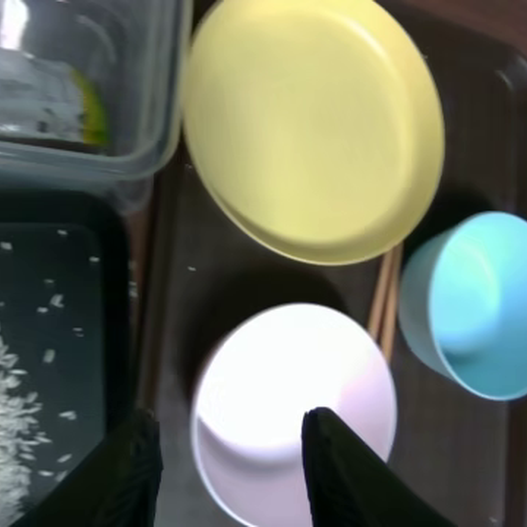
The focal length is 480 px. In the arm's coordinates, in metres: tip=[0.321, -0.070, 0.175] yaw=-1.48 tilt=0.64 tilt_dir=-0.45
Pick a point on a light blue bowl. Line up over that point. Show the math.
Light blue bowl: at (485, 292)
Spot straight below the gripper: (109, 350)
Gap right in the picture ≈ 0.268 m
Gap up in the picture ≈ 0.037 m
Picture right, in the arm's axes = (cos(yaw), sin(yaw)) = (cos(-1.48), sin(-1.48)) = (0.091, -0.996)
Picture up, in the arm's axes = (-sin(yaw), cos(yaw)) = (0.996, 0.091)
Move = gap right × picture right + gap up × picture up = 0.268 × (0.091, -0.996) + 0.037 × (0.996, 0.091) = (0.061, -0.264) m
Target = tip + move = (0.321, -0.070) + (0.061, -0.264) = (0.382, -0.334) m
Length of the move = √(0.061² + (-0.264)²) = 0.271 m
Lined up before moving (within 0.02 m)? 0.271 ≥ 0.02, so no
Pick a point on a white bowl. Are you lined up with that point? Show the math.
White bowl: at (297, 363)
Spot straight below the gripper: (109, 350)
Gap right in the picture ≈ 0.117 m
Gap up in the picture ≈ -0.011 m
Picture right, in the arm's axes = (cos(yaw), sin(yaw)) = (cos(-1.48), sin(-1.48)) = (0.091, -0.996)
Picture up, in the arm's axes = (-sin(yaw), cos(yaw)) = (0.996, 0.091)
Move = gap right × picture right + gap up × picture up = 0.117 × (0.091, -0.996) + (-0.011) × (0.996, 0.091) = (0.000, -0.118) m
Target = tip + move = (0.321, -0.070) + (0.000, -0.118) = (0.321, -0.188) m
Length of the move = √(0.000² + (-0.118)²) = 0.118 m
Lined up (within 0.02 m)? 0.118 ≥ 0.02, so no
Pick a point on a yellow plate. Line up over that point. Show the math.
Yellow plate: at (316, 136)
Spot straight below the gripper: (109, 350)
Gap right in the picture ≈ 0.130 m
Gap up in the picture ≈ 0.137 m
Picture right, in the arm's axes = (cos(yaw), sin(yaw)) = (cos(-1.48), sin(-1.48)) = (0.091, -0.996)
Picture up, in the arm's axes = (-sin(yaw), cos(yaw)) = (0.996, 0.091)
Move = gap right × picture right + gap up × picture up = 0.130 × (0.091, -0.996) + 0.137 × (0.996, 0.091) = (0.148, -0.117) m
Target = tip + move = (0.321, -0.070) + (0.148, -0.117) = (0.469, -0.187) m
Length of the move = √(0.148² + (-0.117)²) = 0.189 m
Lined up before moving (within 0.02 m)? 0.189 ≥ 0.02, so no
